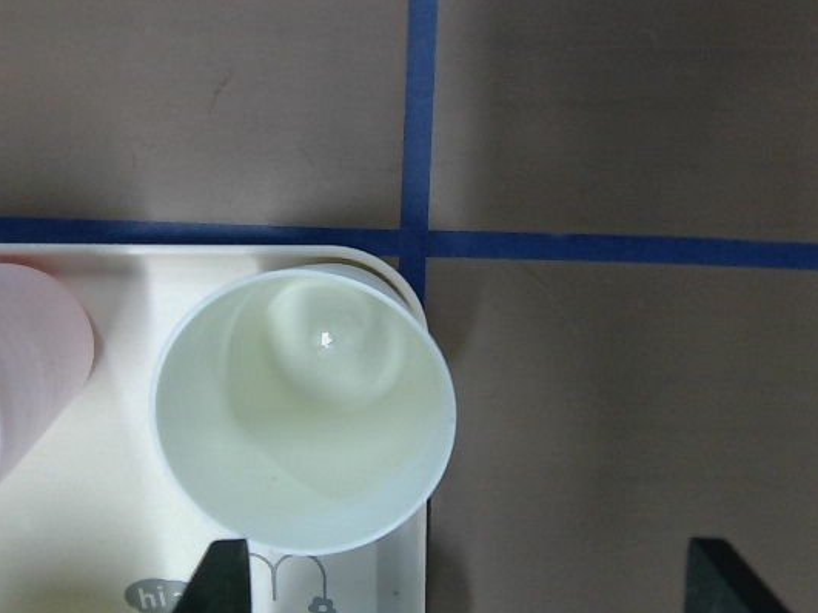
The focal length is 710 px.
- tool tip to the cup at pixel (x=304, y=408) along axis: 10.6 centimeters
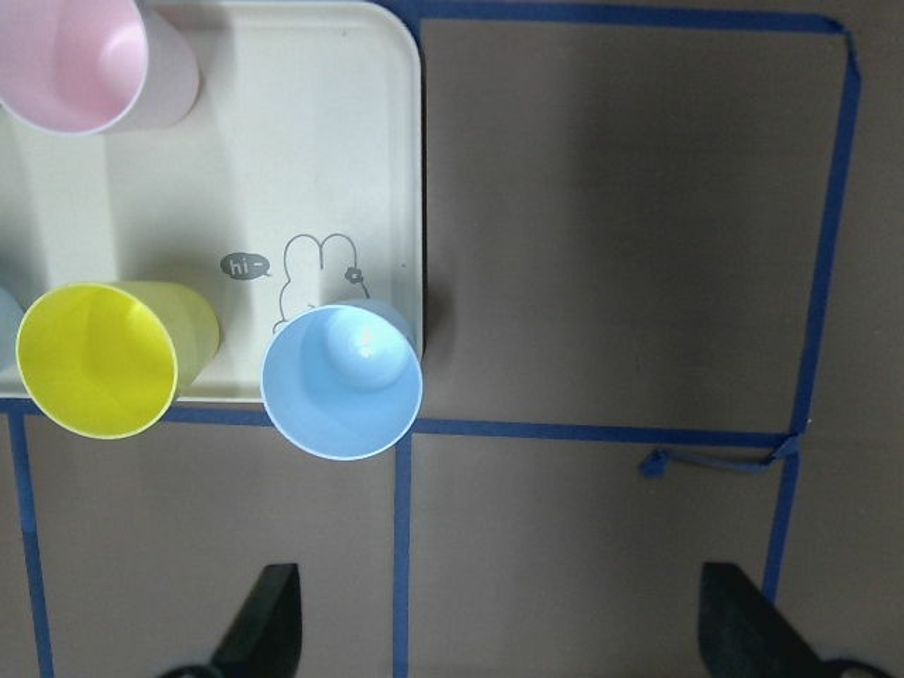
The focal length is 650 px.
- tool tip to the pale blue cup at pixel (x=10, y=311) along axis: 21.5 centimeters
